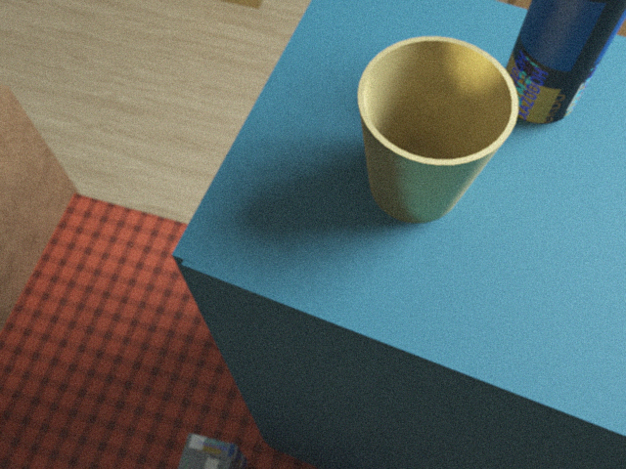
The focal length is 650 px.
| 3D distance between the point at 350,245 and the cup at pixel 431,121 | 9.5 centimetres |
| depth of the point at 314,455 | 97.4 centimetres |
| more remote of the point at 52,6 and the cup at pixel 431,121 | the point at 52,6 |
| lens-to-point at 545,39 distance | 38.1 centimetres |
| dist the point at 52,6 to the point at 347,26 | 269.4 centimetres |
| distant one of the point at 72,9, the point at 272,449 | the point at 72,9 |
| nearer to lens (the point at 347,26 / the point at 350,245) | the point at 350,245 |
